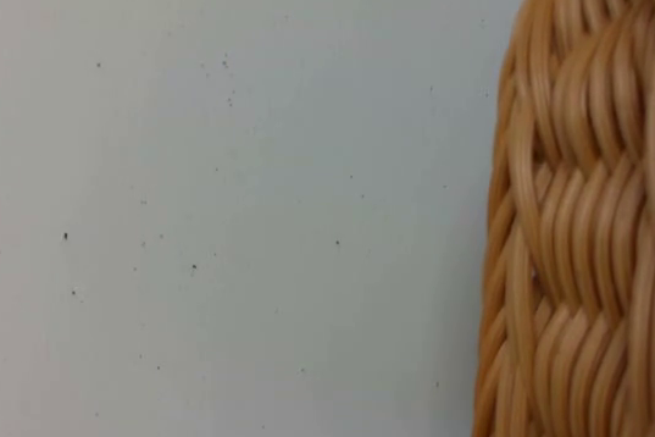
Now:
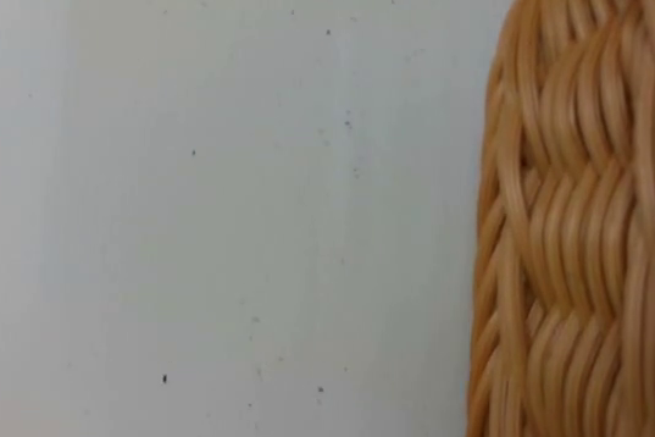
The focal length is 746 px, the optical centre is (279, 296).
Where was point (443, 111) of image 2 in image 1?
[299, 64]
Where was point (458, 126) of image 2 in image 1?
[310, 76]
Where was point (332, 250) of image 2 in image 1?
[207, 159]
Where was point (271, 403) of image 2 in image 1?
[152, 272]
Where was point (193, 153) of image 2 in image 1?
[98, 67]
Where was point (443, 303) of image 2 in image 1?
[294, 211]
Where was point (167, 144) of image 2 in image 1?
[78, 57]
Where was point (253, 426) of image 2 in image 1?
[136, 288]
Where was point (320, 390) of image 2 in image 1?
[192, 267]
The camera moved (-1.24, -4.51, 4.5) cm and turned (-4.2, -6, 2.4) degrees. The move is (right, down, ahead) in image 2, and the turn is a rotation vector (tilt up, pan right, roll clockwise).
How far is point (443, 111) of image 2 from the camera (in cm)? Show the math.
In image 1: (299, 64)
Lens distortion: small
Corrected for the turn = (299, 64) rotated by (4.2, 6, -2.4) degrees = (368, -2)
Shift in y = -2 - 111 = -113 px
Pixels from centre = -2 - 296 = -298 px
Depth = (focal length · move down - pixels from centre · move ahead) / shift = (746 · (-4.51) - (-298) · 4.5) / (-113) = (-3364.46 - (-1341)) / (-113) = -2023.46 / (-113) = 17.9 cm
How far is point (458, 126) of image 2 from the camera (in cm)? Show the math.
In image 1: (310, 76)
Lens distortion: small
Corrected for the turn = (310, 76) rotated by (4.2, 6, -2.4) degrees = (380, 10)
Shift in y = 10 - 126 = -116 px
Pixels from centre = 10 - 296 = -286 px
Depth = (focal length · move down - pixels from centre · move ahead) / shift = (746 · (-4.51) - (-286) · 4.5) / (-116) = (-3364.46 - (-1287)) / (-116) = -2077.46 / (-116) = 17.9 cm
